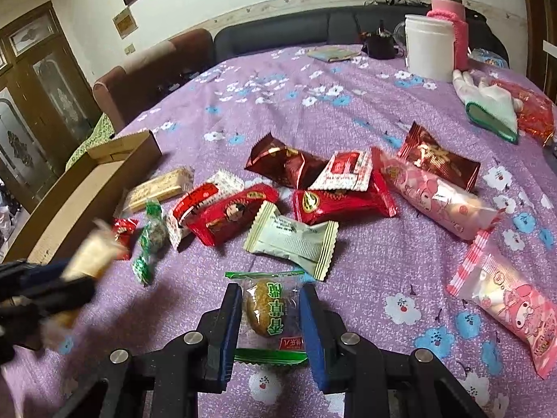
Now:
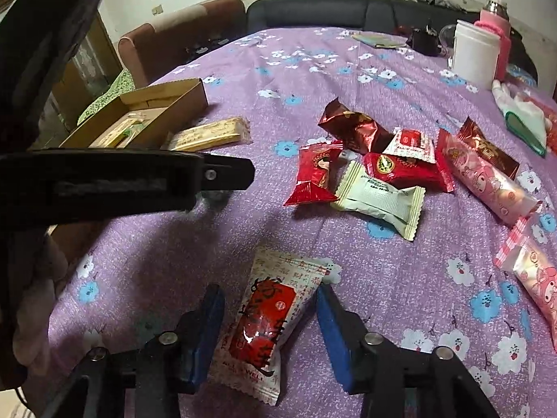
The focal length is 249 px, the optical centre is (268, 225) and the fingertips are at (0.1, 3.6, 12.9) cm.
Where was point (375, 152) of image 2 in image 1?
[302, 189]
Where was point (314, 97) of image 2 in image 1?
[256, 132]
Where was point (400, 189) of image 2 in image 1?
[309, 227]
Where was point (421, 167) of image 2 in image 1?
[353, 197]
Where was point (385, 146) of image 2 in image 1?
[314, 178]
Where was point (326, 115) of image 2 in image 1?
[252, 157]
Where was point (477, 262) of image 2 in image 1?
[425, 294]
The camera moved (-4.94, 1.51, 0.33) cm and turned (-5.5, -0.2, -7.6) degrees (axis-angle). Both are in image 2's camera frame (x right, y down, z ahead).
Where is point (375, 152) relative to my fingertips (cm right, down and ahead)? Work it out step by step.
Same point in image 1: (302, 189)
Lens distortion: too large to triangulate
Depth by eye ≈ 16.8 cm
Right of the camera ≈ 8.0 cm
Down from the camera ≈ -5.5 cm
From the fingertips = (right, down, depth) − fingertips = (8.0, -5.5, 16.8) − (0.1, 3.6, 12.9) = (7.9, -9.1, 3.9) cm
If I closed now, would that point be between the fingertips? no
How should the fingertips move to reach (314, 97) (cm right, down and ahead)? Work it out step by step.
Same point in image 1: (256, 132)
Lens distortion: too large to triangulate
Depth by eye ≈ 25.3 cm
Right of the camera ≈ 5.3 cm
Down from the camera ≈ -14.6 cm
From the fingertips = (right, down, depth) − fingertips = (5.3, -14.6, 25.3) − (0.1, 3.6, 12.9) = (5.2, -18.2, 12.4) cm
If I closed now, would that point be between the fingertips? no
